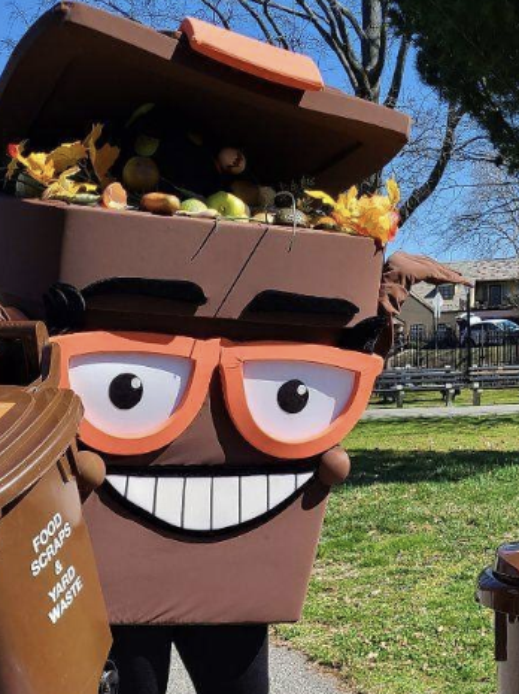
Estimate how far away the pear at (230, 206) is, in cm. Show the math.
Edges: (210, 195), (248, 218)
Physical size ≈ 12.2 cm
Apparent size = √((248 − 210)² + (218 − 195)²) = 44 px
Focal length ≈ 880 px
Distance from the camera = focal length × physical size / apparent size = 880 × 12.2 / 44 = 244.0 cm
